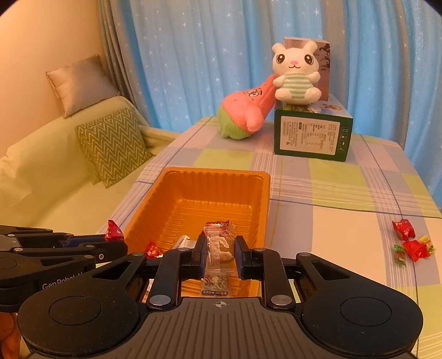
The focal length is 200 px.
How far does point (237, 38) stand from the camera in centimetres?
70.4

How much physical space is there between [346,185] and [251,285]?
13.63 inches

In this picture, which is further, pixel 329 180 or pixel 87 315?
pixel 329 180

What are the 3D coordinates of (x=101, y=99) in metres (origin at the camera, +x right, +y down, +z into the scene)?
(-0.799, -0.615, 1.123)

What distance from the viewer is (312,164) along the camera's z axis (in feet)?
1.60

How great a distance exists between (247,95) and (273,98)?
82 millimetres

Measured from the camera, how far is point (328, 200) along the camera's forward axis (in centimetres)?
39.0

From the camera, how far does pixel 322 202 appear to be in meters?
0.39

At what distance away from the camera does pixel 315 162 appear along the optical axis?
493mm

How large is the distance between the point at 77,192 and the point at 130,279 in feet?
4.34

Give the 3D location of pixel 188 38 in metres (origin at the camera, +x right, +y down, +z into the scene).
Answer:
(-0.162, -0.780, 0.845)

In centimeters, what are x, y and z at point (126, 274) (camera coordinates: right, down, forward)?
(-3.6, 3.2, 7.0)

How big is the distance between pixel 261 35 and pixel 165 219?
810mm

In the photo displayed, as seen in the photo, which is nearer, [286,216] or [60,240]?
[60,240]

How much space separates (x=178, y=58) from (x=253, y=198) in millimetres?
985

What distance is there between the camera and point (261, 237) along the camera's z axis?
271 millimetres

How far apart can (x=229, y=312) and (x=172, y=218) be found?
1.184ft

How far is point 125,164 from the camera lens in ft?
3.75

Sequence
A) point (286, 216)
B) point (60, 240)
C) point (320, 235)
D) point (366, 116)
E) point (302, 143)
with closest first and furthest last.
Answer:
point (60, 240) < point (320, 235) < point (286, 216) < point (302, 143) < point (366, 116)

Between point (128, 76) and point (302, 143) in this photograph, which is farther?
point (128, 76)

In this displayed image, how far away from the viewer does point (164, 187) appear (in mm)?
396

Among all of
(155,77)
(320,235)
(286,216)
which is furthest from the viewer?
(155,77)

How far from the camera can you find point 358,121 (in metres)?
0.68
